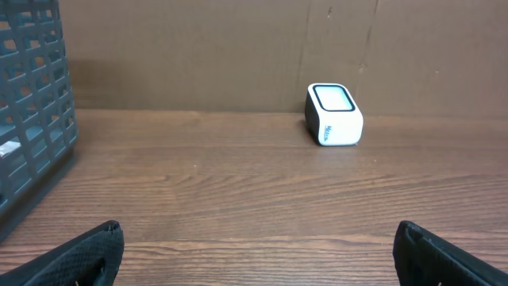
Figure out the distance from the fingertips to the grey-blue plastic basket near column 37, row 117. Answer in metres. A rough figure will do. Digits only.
0.33

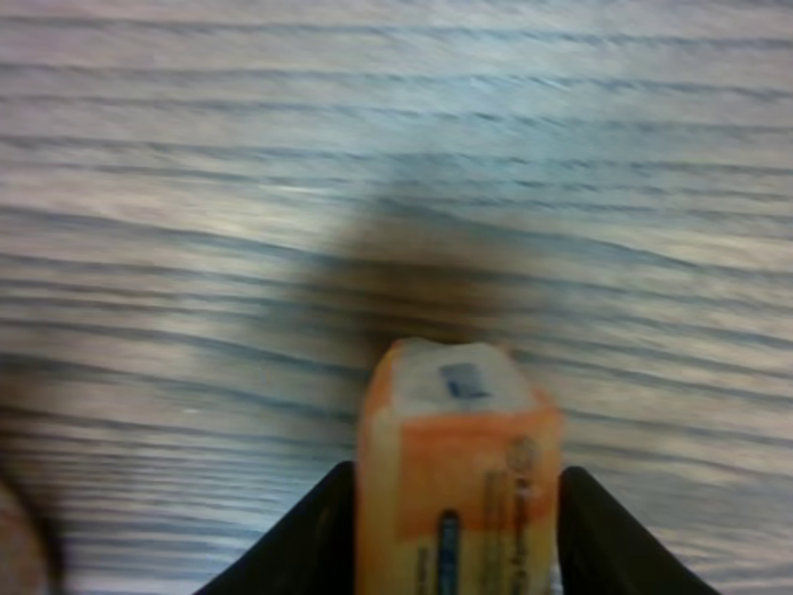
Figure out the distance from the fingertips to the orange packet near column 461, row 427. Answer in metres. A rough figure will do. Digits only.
0.03

